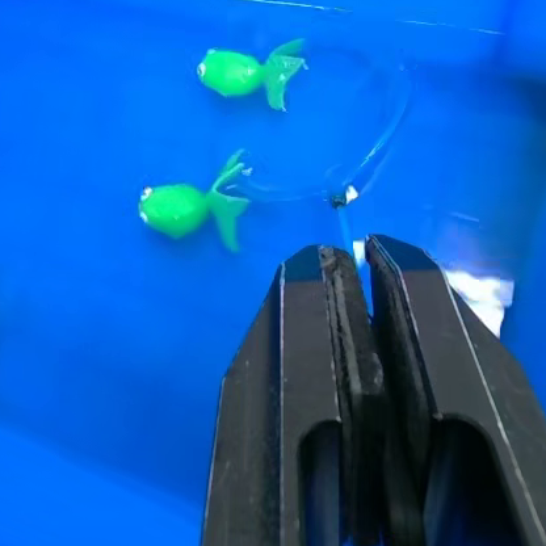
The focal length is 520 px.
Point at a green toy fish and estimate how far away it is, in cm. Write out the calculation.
Position in the image: (234, 74)
Endpoints: (204, 84), (292, 75)
Size in the image = √((292 - 204)² + (84 - 75)²) = 88 px
Physical size ≈ 3.4 cm
Distance = focal length · physical size / size in the image = 520 · 3.4 / 88 = 20.1 cm
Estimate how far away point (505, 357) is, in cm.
6.4
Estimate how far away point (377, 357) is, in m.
0.07
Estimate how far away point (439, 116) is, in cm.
18.2
